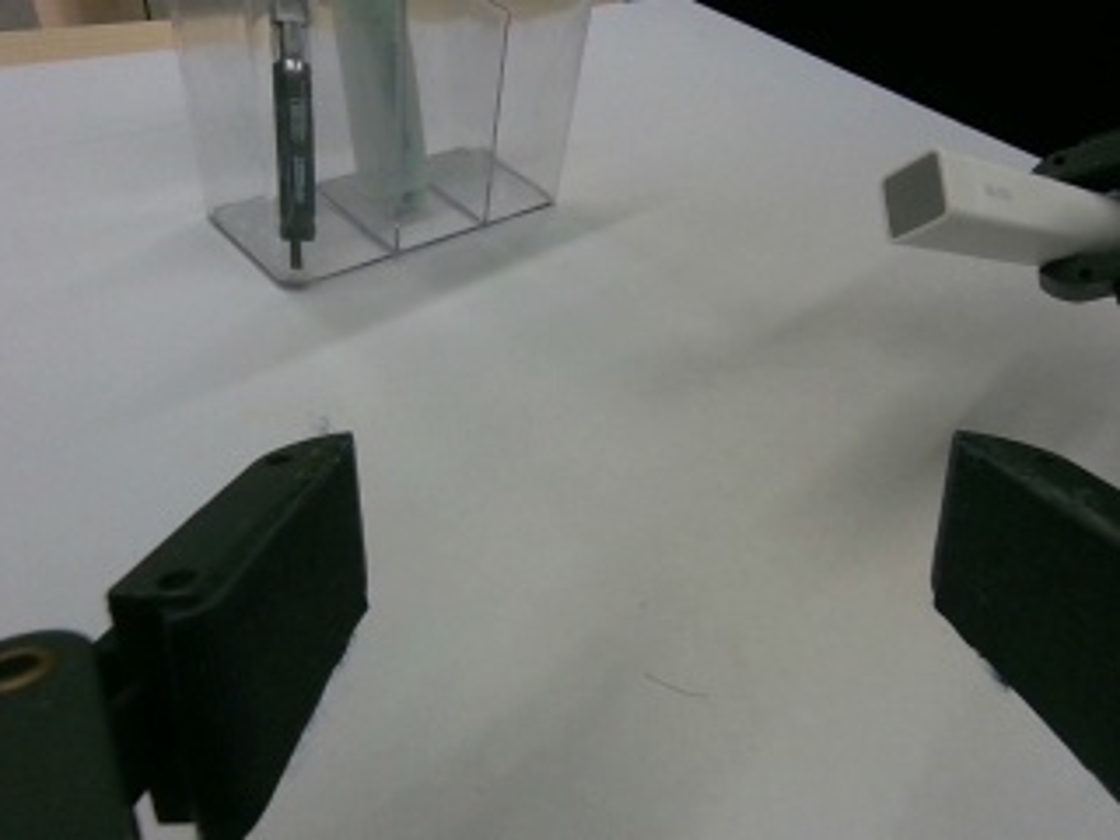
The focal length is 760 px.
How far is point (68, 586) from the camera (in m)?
0.164
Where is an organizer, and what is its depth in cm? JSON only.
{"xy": [383, 110], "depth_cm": 23.2}
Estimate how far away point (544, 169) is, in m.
0.307
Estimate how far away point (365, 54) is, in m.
0.216
